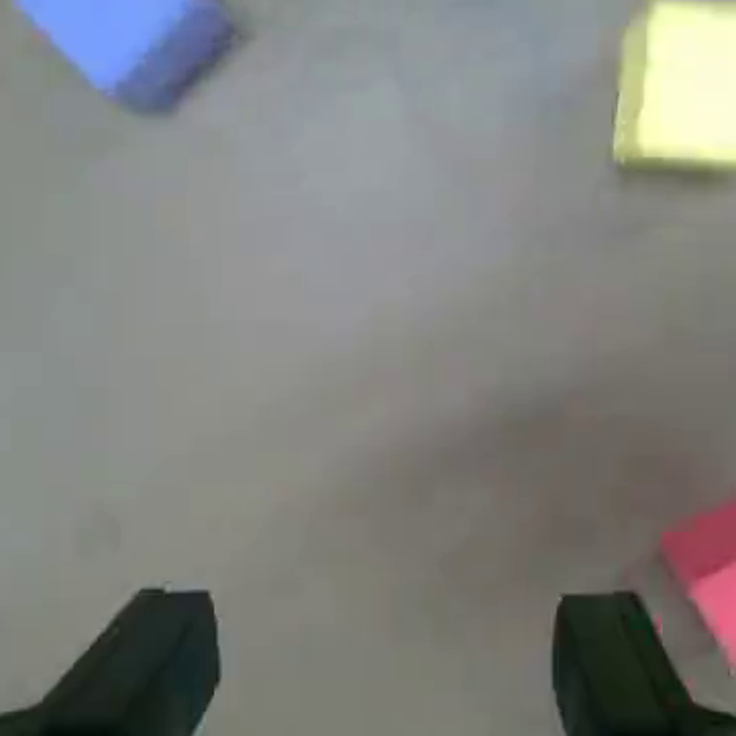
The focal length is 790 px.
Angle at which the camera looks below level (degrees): 78
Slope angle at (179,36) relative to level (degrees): 86
